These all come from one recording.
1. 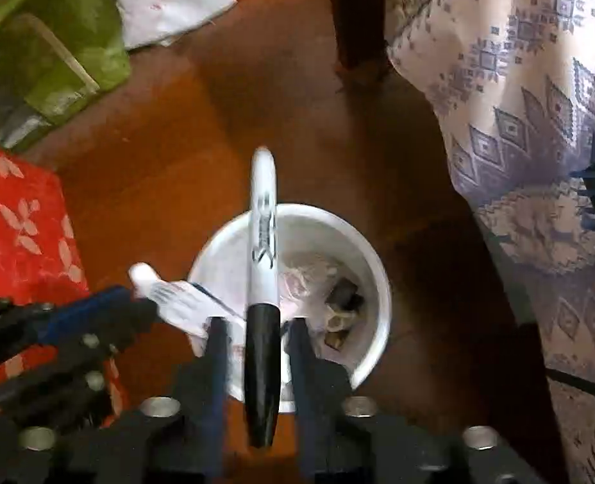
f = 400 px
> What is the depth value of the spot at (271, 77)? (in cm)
60.9
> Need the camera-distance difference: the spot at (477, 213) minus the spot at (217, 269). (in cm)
-17.6
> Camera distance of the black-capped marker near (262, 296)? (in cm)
12.7
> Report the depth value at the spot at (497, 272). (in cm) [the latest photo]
50.5
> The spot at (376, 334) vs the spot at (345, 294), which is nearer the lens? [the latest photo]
spot at (376, 334)
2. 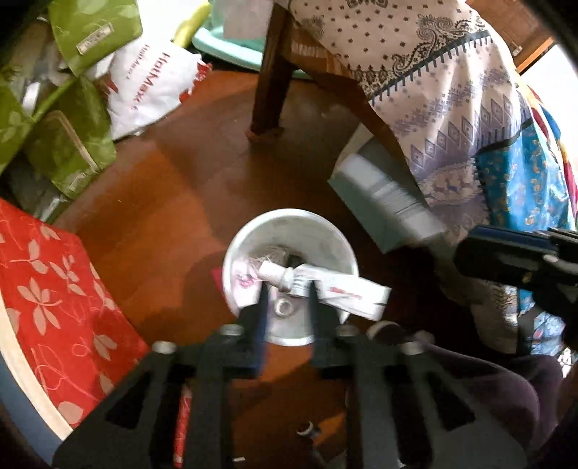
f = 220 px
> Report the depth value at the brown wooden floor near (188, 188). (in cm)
47.7
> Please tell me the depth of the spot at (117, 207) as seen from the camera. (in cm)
42.0
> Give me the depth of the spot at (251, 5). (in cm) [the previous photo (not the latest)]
64.5
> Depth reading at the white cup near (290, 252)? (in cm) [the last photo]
45.4
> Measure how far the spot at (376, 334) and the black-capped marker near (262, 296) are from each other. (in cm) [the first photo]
22.6
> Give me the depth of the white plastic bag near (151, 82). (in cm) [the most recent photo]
38.5
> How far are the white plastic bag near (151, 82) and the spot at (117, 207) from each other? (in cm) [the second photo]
33.1
